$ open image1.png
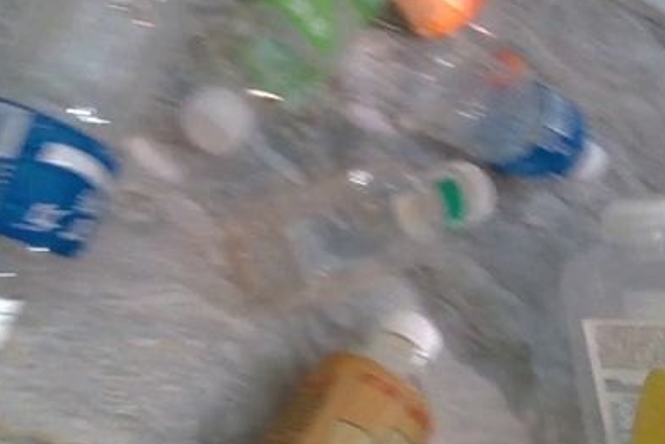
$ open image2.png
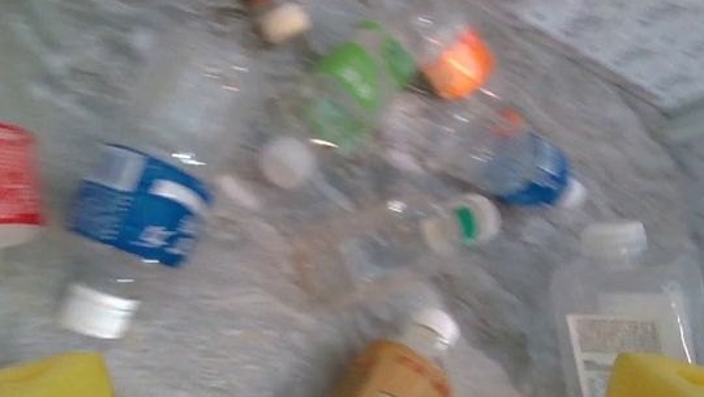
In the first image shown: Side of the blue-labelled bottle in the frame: left.
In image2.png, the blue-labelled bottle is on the left.
